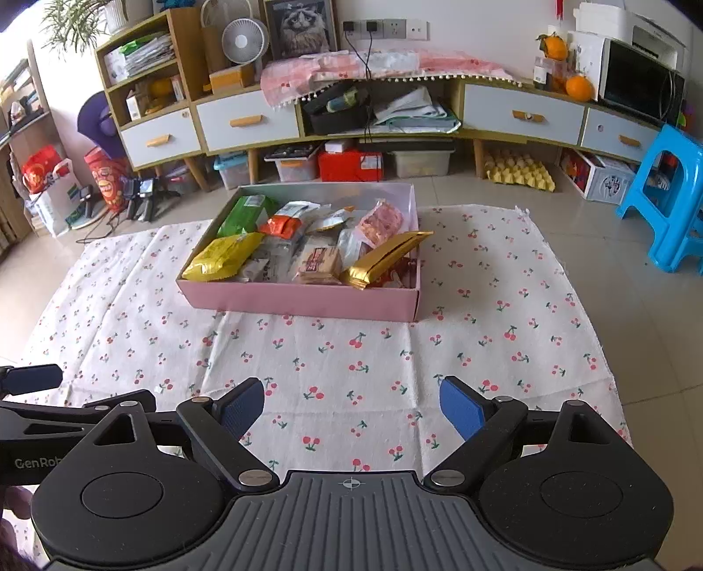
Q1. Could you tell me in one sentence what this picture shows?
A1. A black gripper faces an open box of wrapped snacks on a cherry-patterned cloth, with a low cabinet and household items along the wall behind.

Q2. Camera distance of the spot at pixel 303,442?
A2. approximately 24.3 cm

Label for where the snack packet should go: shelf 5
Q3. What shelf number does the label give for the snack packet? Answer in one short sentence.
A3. The label gives shelf 5.

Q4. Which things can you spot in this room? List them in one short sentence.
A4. I can see a box of packaged snacks, a patterned cloth, a white fan, a microwave, drawers, a blue plastic stool and a black gripper.

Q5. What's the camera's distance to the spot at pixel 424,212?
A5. approximately 43.5 cm

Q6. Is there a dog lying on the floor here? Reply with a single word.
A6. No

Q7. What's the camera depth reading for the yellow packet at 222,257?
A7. approximately 29.6 cm

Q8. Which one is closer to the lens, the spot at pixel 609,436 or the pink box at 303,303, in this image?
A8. the spot at pixel 609,436

